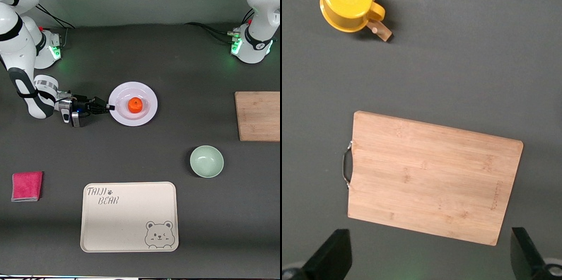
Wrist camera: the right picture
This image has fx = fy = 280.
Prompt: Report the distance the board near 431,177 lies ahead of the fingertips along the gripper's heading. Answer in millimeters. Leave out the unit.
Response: 388

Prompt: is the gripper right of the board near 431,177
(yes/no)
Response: Yes

